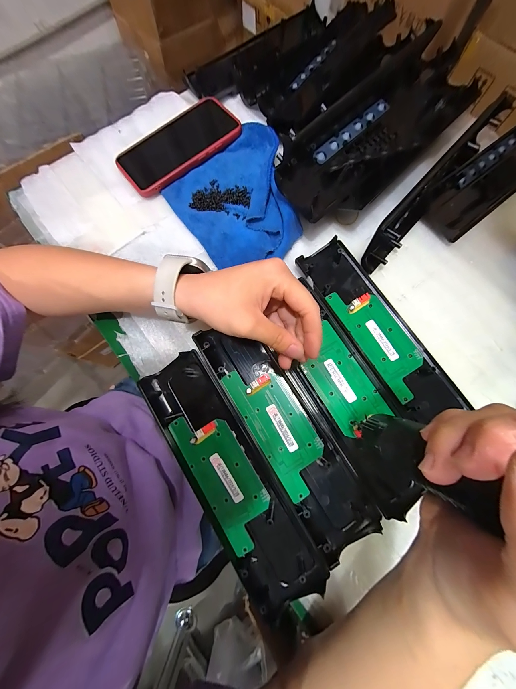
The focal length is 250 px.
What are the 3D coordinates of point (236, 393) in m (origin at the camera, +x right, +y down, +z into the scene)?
(-0.023, 0.051, 0.256)

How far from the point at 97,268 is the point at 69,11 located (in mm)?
1574

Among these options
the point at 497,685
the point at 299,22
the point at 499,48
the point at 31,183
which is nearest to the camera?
the point at 497,685

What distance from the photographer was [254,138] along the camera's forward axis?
0.332m

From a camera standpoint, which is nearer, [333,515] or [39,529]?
[39,529]

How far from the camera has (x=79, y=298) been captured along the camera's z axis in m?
0.236

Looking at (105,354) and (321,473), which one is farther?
(105,354)

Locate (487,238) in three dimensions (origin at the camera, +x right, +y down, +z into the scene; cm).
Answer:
(28.6, -13.2, 30.7)

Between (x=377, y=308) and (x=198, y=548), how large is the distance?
0.390m

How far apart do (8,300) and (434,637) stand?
1.280ft

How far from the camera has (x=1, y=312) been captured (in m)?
0.236

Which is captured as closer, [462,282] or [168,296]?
[168,296]

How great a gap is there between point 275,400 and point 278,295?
11.3cm

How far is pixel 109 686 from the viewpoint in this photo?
158 mm

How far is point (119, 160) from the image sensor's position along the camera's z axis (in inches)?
13.21

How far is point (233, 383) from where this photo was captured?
0.848 feet

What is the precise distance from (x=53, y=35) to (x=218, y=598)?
7.629ft

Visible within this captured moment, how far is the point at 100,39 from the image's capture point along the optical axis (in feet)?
3.502

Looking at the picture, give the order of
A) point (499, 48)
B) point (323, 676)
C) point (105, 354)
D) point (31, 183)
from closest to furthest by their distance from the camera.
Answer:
1. point (323, 676)
2. point (31, 183)
3. point (499, 48)
4. point (105, 354)

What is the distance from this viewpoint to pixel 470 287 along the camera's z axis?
0.293 meters

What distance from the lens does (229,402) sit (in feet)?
0.838

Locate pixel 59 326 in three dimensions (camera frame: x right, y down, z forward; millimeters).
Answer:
(-532, -49, 659)

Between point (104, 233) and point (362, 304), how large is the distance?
1.080 feet
